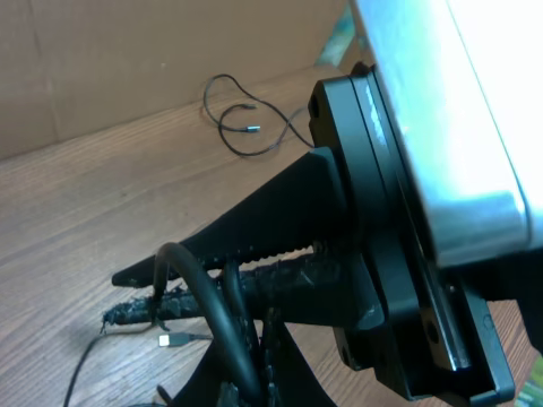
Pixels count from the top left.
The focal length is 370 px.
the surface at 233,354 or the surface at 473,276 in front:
surface at 233,354
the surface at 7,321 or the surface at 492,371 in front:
surface at 492,371
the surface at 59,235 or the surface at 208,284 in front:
surface at 208,284
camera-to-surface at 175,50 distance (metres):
0.641
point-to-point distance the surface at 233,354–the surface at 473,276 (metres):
0.070
